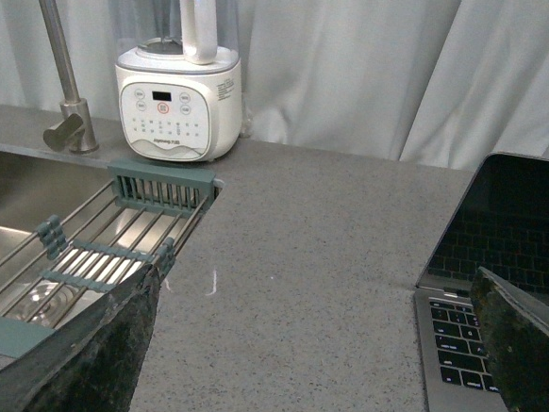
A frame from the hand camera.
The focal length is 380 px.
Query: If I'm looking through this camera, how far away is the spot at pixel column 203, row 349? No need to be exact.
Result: Approximately 0.37m.
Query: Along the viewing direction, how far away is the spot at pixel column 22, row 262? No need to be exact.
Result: Approximately 0.54m.
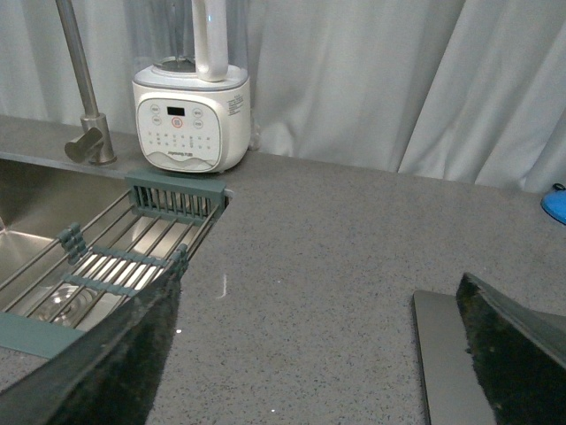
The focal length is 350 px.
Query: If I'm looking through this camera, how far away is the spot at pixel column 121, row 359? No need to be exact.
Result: Approximately 0.07m.
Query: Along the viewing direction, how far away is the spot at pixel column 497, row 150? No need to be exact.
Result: Approximately 0.69m.
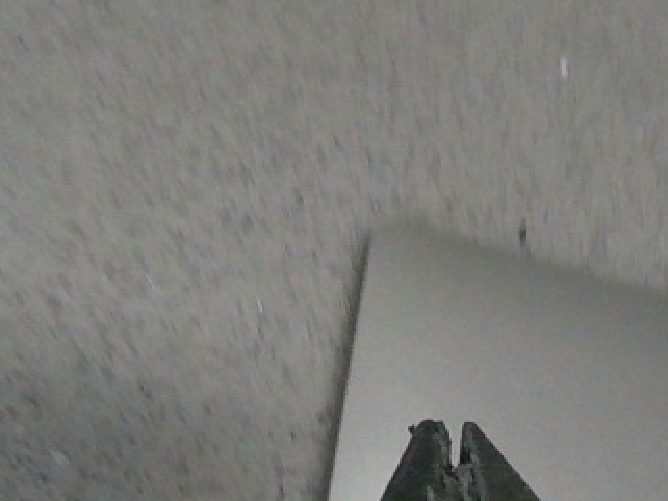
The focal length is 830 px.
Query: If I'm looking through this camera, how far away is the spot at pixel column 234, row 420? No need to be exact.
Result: Approximately 0.26m.
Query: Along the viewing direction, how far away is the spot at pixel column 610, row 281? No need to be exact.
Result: Approximately 0.32m.
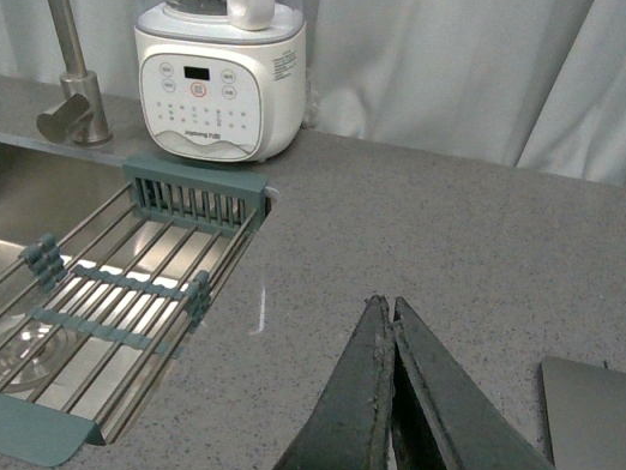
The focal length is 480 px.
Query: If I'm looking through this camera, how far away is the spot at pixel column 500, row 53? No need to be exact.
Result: Approximately 0.61m.
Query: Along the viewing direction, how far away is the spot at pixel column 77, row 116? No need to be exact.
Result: Approximately 0.65m.
